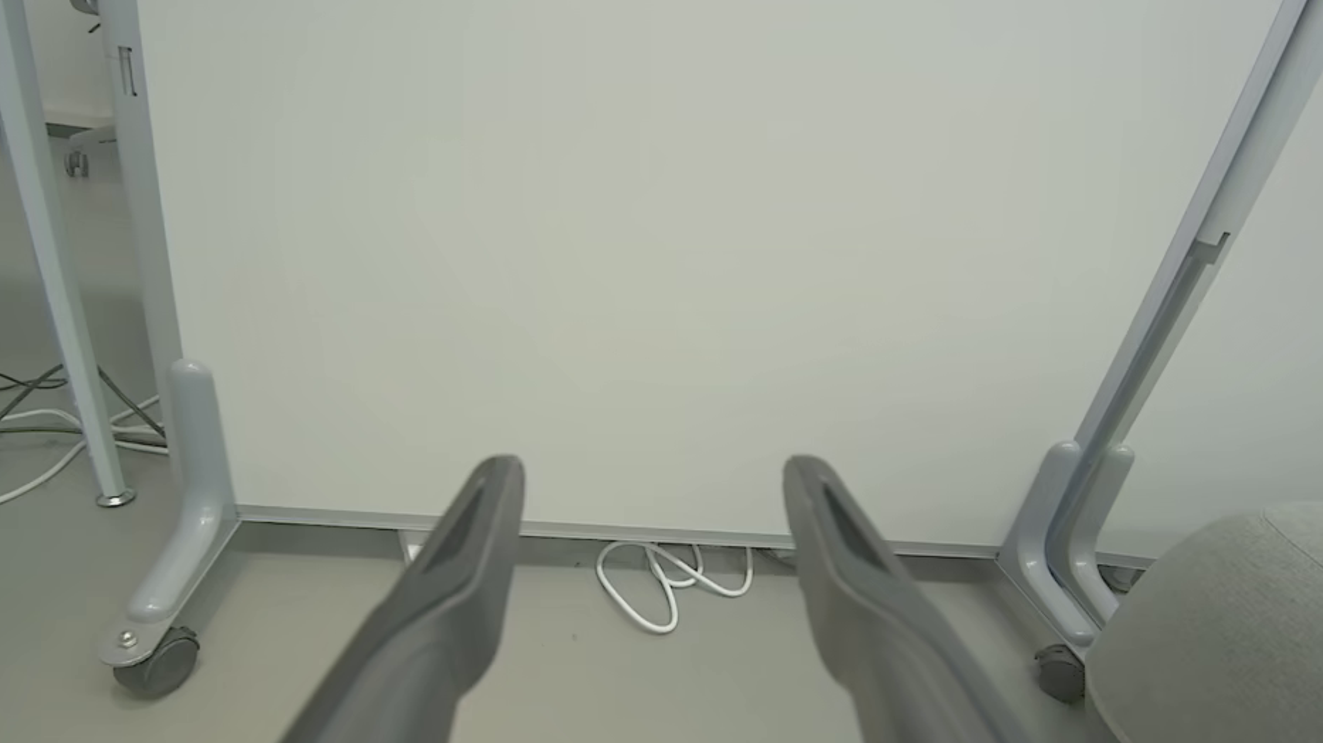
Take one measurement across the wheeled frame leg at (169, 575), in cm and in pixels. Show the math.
True span: about 27.3 cm
Opposite edges: (139, 692), (216, 399)
Span in the image = sqrt((216 - 139)^2 + (692 - 399)^2) = 303 px
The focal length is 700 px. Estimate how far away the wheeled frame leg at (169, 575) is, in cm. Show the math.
Depth = focal length * true span / span in the image = 700 * 27.3 / 303 = 63.1 cm
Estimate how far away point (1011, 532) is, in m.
0.887
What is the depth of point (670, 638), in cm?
77.4
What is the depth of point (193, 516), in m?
0.687
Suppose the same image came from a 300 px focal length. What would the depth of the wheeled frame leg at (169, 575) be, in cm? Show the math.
Depth = focal length * true span / span in the image = 300 * 27.3 / 303 = 27.0 cm
